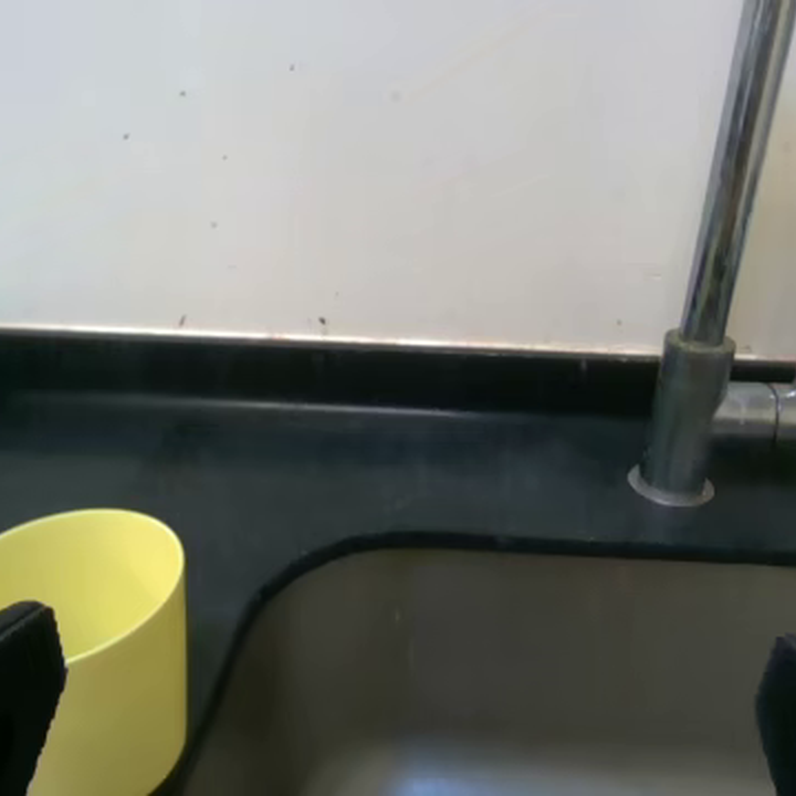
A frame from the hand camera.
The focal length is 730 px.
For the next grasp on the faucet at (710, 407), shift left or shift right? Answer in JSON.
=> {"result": "right"}
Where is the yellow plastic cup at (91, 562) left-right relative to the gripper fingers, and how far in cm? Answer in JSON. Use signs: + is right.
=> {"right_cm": -12.1}
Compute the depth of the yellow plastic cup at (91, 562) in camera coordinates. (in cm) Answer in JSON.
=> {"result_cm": 26.8}
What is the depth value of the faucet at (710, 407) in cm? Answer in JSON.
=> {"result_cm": 39.5}
